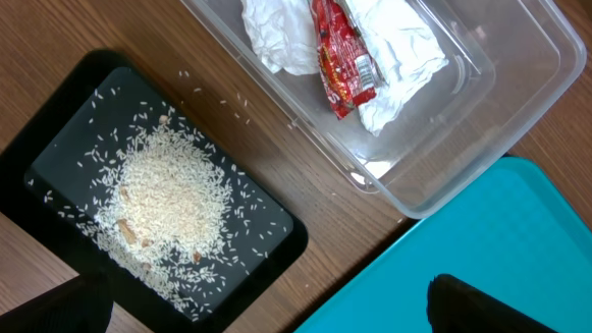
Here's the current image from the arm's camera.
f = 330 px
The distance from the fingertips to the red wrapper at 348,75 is twenty-seven centimetres.
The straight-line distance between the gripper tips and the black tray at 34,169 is thirty-five centimetres.
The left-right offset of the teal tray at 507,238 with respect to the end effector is twenty-eight centimetres right.
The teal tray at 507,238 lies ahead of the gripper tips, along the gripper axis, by twenty-four centimetres.
